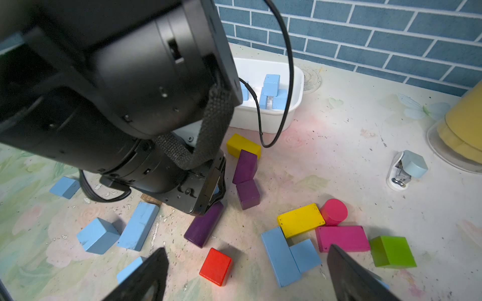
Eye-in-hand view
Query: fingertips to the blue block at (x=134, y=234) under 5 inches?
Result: No
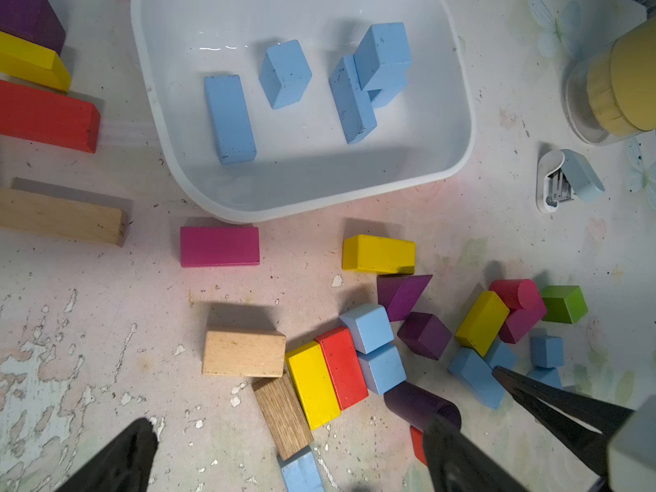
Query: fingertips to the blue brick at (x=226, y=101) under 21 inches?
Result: Yes
